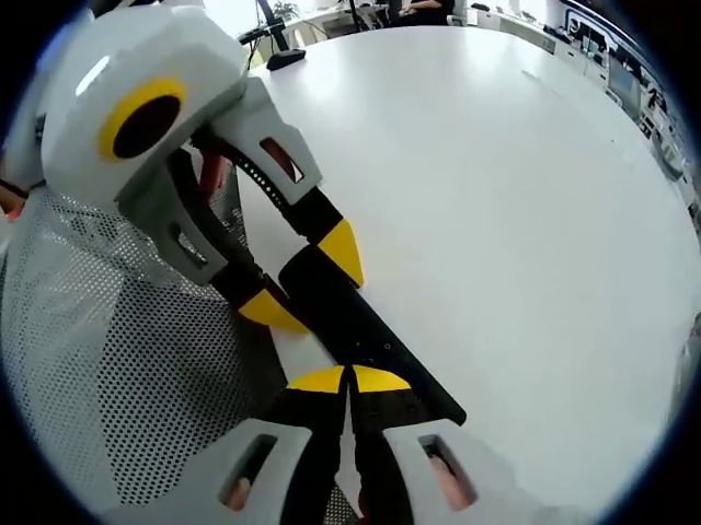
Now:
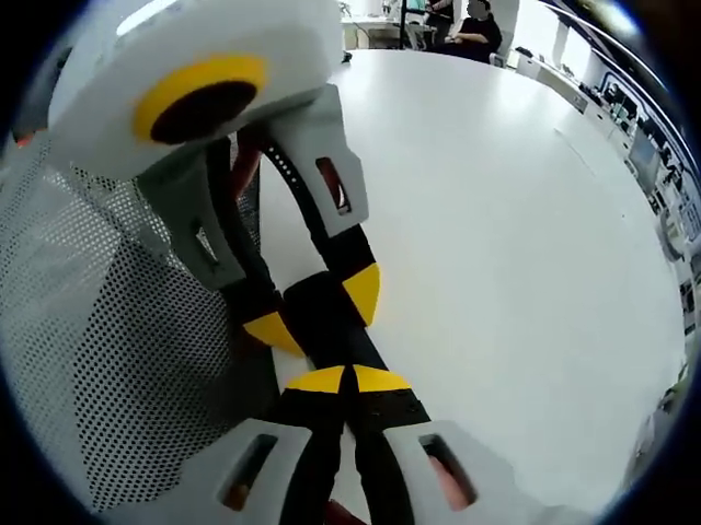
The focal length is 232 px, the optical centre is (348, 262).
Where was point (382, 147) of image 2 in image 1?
[352, 123]
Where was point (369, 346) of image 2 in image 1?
[367, 308]
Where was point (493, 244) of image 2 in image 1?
[479, 188]
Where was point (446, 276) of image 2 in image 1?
[435, 227]
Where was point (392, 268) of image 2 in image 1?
[379, 233]
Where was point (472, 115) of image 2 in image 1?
[437, 75]
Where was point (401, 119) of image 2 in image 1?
[366, 94]
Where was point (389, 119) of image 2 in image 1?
[355, 97]
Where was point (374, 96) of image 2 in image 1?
[337, 81]
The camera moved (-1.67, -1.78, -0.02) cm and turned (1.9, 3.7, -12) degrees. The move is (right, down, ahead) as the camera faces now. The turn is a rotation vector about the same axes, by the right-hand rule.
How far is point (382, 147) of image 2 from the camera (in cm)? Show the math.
Same point in image 1: (352, 123)
Lens distortion: too large to triangulate
Depth ≈ 23.0 cm
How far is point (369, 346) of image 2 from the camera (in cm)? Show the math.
Same point in image 1: (367, 308)
Lens distortion: small
Corrected for the turn = (367, 308) rotated by (-1.9, -3.7, 12) degrees = (341, 317)
Parallax in y = 317 - 346 = -29 px
Pixels from centre = 317 - 262 = 55 px
Depth = (focal length × move down - pixels from centre × move ahead) / parallax = (232 × (-1.78) - 55 × (-0.02)) / (-29) = (-412.96 - (-1.1)) / (-29) = -411.86 / (-29) = 14.2 cm
